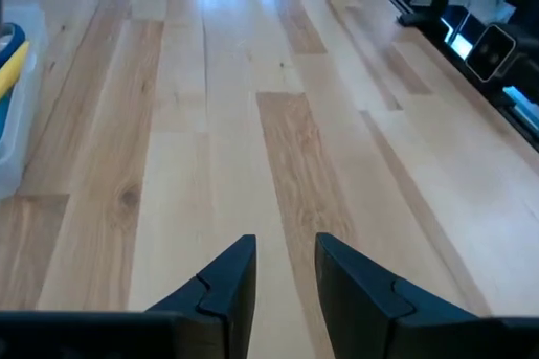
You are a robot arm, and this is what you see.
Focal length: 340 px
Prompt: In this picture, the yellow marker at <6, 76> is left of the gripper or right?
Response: left

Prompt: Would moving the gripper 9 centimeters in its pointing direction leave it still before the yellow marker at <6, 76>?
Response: yes

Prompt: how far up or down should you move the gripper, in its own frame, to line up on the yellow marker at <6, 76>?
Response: 5.1 centimeters up

